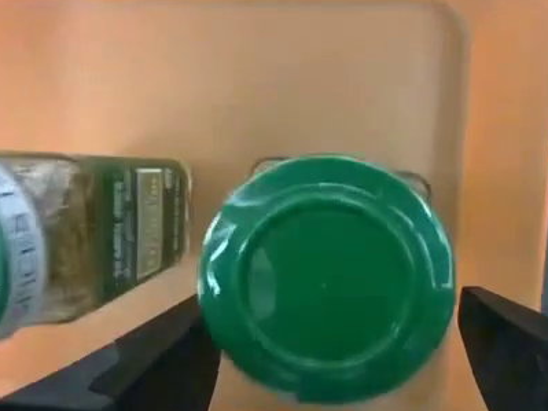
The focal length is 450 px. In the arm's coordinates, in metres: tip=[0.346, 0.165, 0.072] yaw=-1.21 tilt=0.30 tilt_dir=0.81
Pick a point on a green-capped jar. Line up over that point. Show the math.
Green-capped jar: pixel (327, 294)
Spot straight below the gripper: (344, 304)
Error right in the picture ≈ -0.001 m
Error up in the picture ≈ 0.011 m
Picture right, in the arm's axes = (cos(yaw), sin(yaw)) = (cos(-1.21), sin(-1.21)) = (0.353, -0.936)
Picture up, in the arm's axes = (-sin(yaw), cos(yaw)) = (0.936, 0.353)
Move = error right * picture right + error up * picture up = -0.001 * (0.353, -0.936) + 0.011 * (0.936, 0.353) = (0.010, 0.005) m
Target = tip + move = (0.346, 0.165) + (0.010, 0.005) = (0.356, 0.170) m
Distance to move = sqrt(0.010^2 + 0.005^2) = 0.011 m
Lined up already (within 0.02 m)? 0.011 < 0.02, so yes
